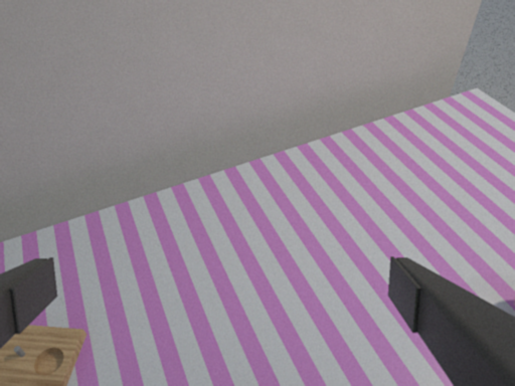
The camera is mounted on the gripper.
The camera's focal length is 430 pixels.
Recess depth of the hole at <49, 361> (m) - 0.011 m
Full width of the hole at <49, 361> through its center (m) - 0.031 m
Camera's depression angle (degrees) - 46 deg
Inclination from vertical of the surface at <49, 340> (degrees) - 90 deg
